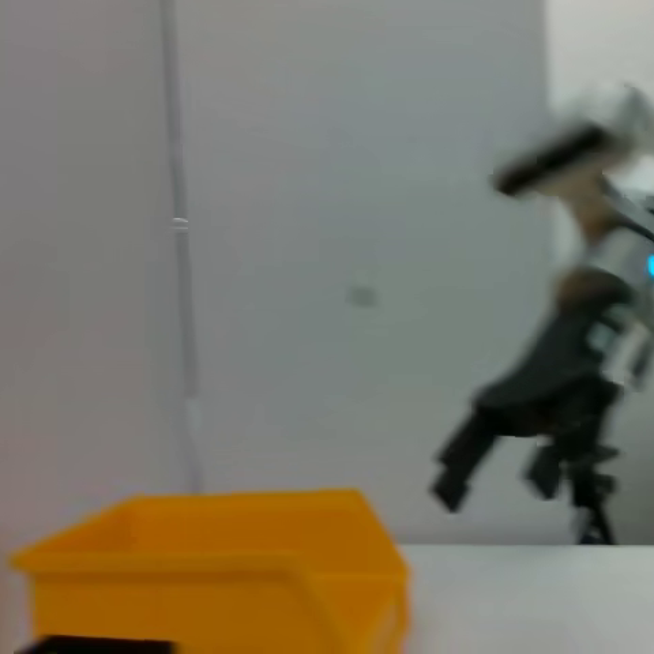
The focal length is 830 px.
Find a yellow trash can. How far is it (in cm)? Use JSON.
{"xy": [279, 572], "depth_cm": 46.9}
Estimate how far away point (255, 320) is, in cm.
90.8
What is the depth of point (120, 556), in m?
0.492
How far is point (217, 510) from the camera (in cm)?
61.8
